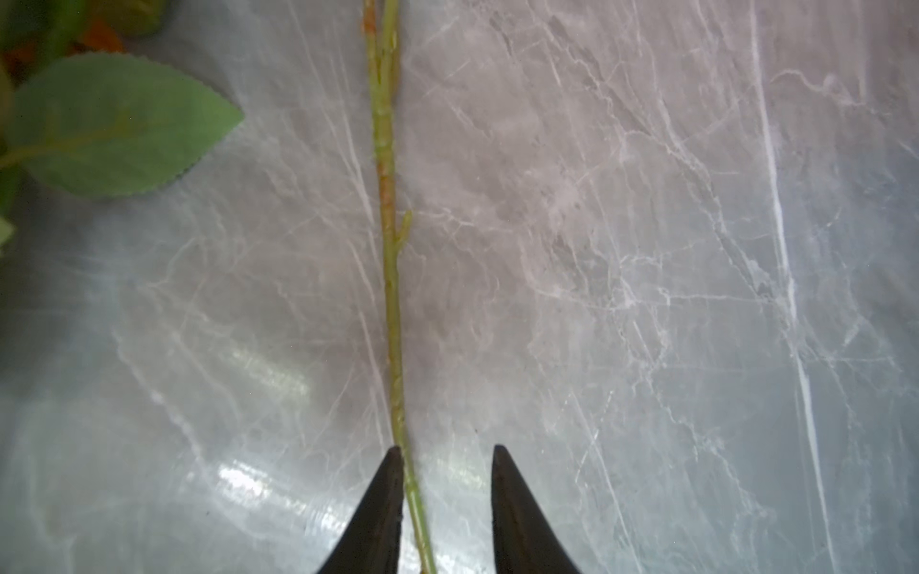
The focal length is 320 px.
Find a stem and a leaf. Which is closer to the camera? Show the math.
Stem: pixel (381, 49), depth ≈ 12.1 cm
Leaf: pixel (113, 122), depth ≈ 8.9 cm
Compare the depths: 8.9 < 12.1
Closer to the camera: leaf
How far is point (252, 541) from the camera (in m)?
0.12
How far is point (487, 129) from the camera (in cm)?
13.1
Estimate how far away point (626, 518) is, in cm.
14.7
